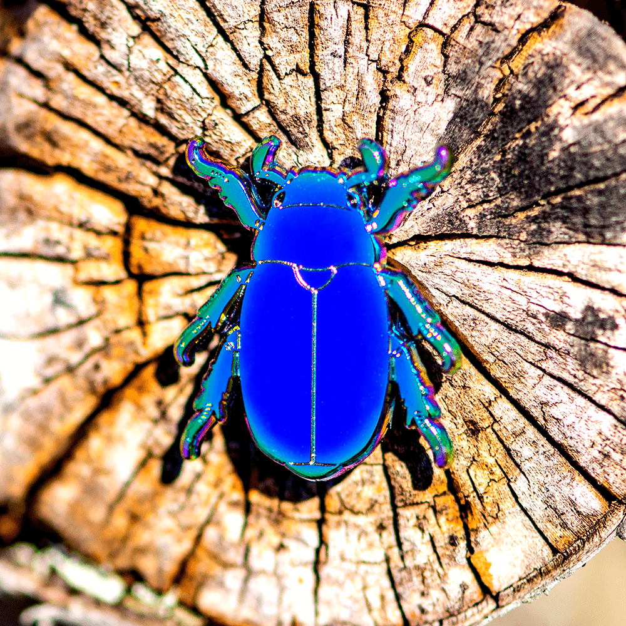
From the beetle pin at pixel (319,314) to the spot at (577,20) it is 1.3 inches.
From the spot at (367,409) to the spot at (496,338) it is 0.6 inches.
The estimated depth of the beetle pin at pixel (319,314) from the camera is 1.9 inches.
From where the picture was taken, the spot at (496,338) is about 2.1 inches away.
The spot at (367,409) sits 1.9 inches from the camera.
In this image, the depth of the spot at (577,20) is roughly 1.8 inches.
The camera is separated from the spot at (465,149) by 2.0 inches.
